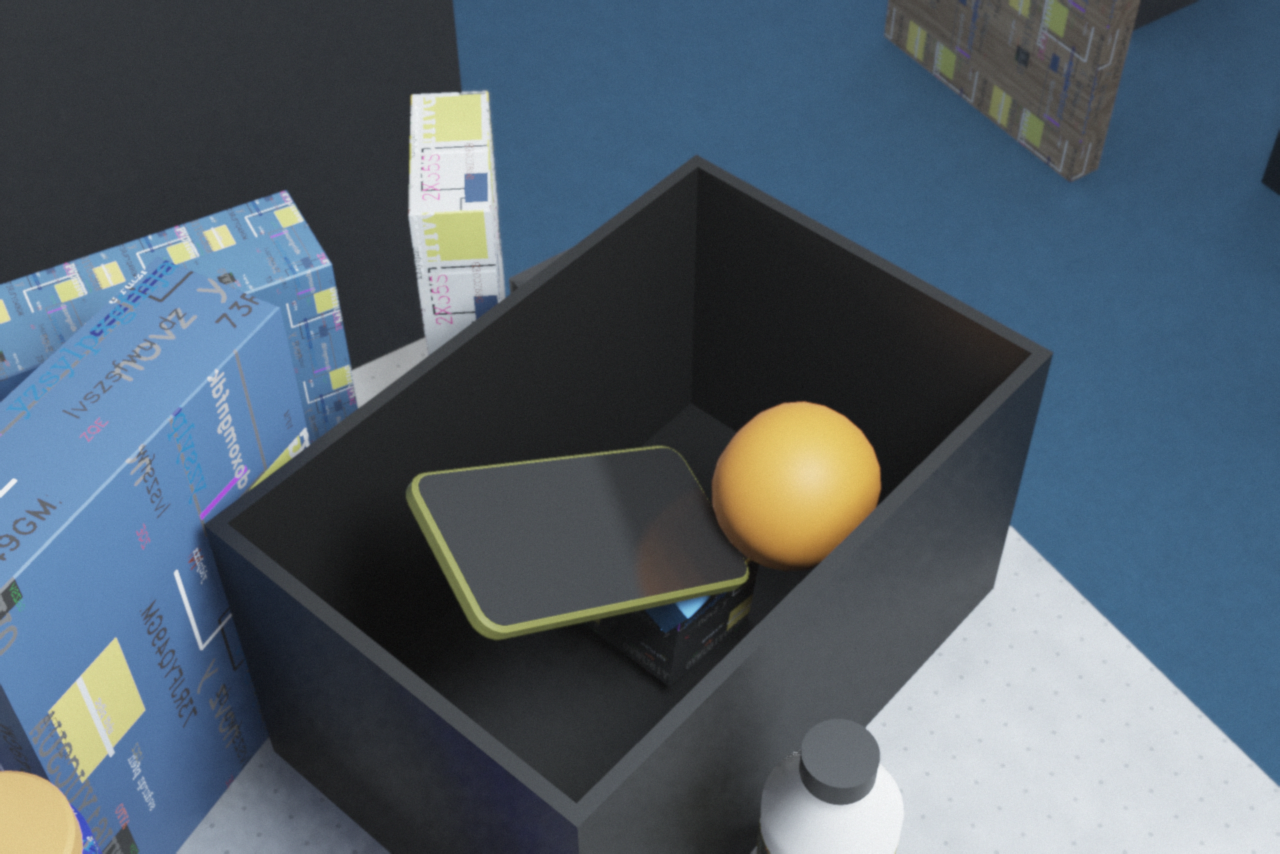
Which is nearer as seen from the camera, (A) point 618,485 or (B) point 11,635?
(B) point 11,635

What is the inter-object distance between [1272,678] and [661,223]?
1.370m

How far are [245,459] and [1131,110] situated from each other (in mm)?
2169

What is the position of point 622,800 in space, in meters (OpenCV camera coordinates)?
(-0.006, 0.132, 0.613)

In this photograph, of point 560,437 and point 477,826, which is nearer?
point 477,826

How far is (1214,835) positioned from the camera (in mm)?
777

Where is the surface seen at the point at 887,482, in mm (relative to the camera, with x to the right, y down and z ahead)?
(124, 28, 867)

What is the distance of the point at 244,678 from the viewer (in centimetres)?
76.9

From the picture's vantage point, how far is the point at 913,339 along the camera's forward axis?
31.06 inches

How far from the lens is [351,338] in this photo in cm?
142.6

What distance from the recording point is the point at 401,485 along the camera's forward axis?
0.764 meters

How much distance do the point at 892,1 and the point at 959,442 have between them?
2092 millimetres

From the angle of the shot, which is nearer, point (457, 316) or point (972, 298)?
point (457, 316)

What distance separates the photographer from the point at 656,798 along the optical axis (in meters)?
0.639

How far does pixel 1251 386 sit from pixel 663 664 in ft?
5.355

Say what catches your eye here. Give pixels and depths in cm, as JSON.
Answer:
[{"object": "phone", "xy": [573, 538], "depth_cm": 71.2}]

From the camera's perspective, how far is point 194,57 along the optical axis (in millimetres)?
1166

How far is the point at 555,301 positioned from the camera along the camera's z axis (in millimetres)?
786
